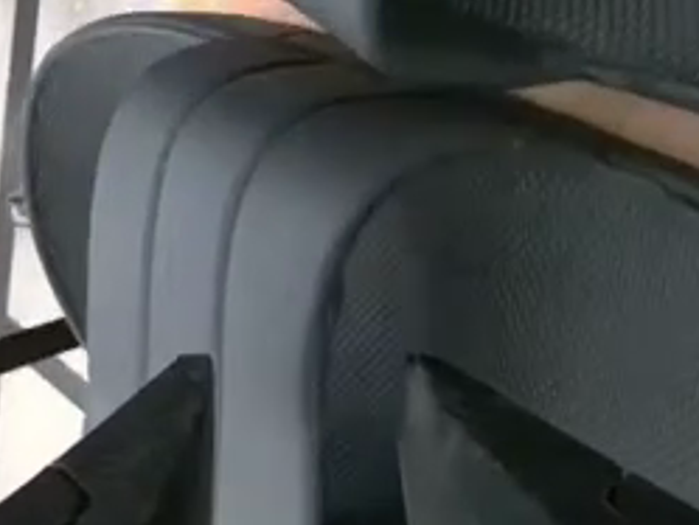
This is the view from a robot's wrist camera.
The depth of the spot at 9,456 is 209.7cm.
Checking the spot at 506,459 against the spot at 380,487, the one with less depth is the spot at 506,459.
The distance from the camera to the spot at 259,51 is 14.8cm.
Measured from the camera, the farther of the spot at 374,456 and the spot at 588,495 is the spot at 374,456.
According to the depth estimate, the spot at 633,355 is 13.8cm from the camera.
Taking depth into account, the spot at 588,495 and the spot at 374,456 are 5.7cm apart.
